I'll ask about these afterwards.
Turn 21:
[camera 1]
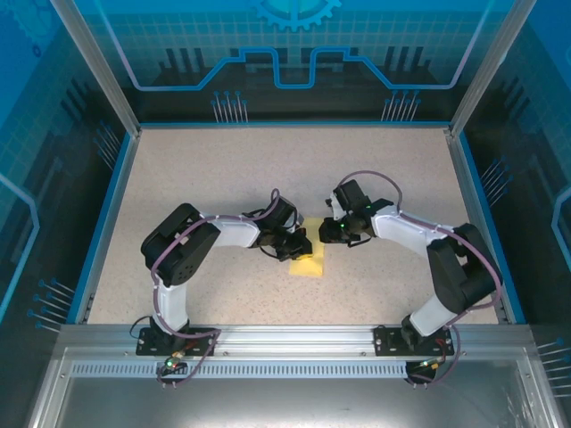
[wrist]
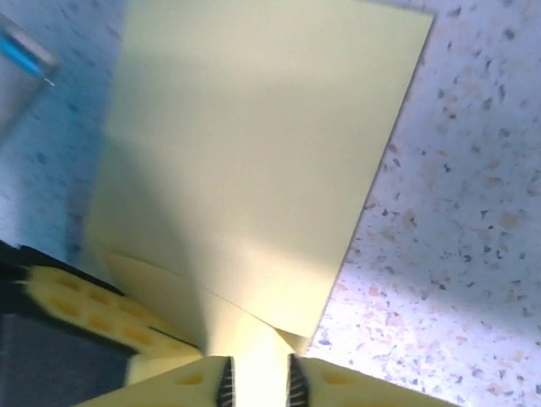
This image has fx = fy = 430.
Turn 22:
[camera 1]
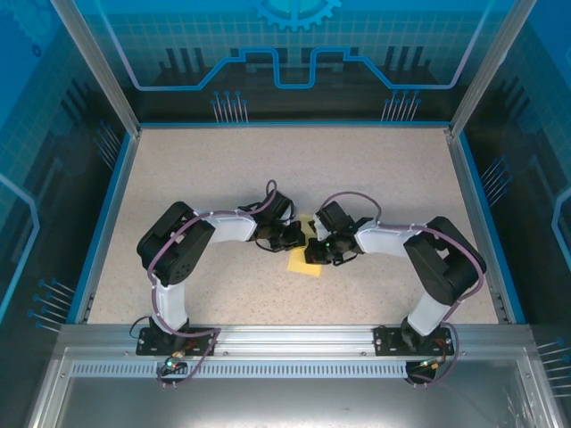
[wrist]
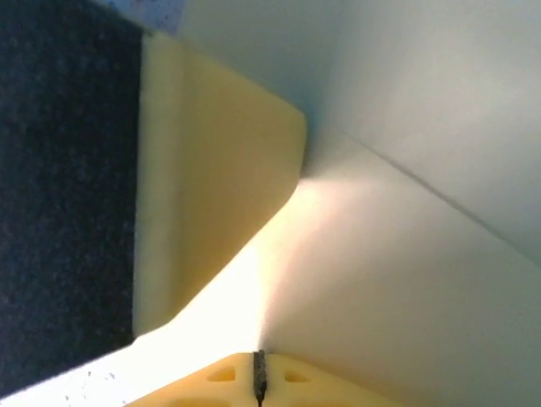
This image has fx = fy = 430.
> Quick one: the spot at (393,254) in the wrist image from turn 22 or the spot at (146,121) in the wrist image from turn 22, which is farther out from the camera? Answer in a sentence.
Between the spot at (146,121) in the wrist image from turn 22 and the spot at (393,254) in the wrist image from turn 22, the object deeper in the scene is the spot at (393,254) in the wrist image from turn 22.
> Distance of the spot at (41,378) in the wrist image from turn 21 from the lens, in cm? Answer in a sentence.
From the lens, the spot at (41,378) in the wrist image from turn 21 is about 10.3 centimeters away.
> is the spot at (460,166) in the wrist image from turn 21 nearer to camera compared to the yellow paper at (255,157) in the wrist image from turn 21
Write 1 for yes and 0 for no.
1
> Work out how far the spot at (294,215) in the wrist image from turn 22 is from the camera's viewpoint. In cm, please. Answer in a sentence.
From the look of it, the spot at (294,215) in the wrist image from turn 22 is 8.2 centimeters from the camera.
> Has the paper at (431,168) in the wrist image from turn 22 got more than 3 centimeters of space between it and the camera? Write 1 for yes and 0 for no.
1
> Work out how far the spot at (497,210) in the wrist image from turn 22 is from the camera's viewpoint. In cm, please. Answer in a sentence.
Relative to the camera, the spot at (497,210) in the wrist image from turn 22 sits at a depth of 6.4 centimeters.
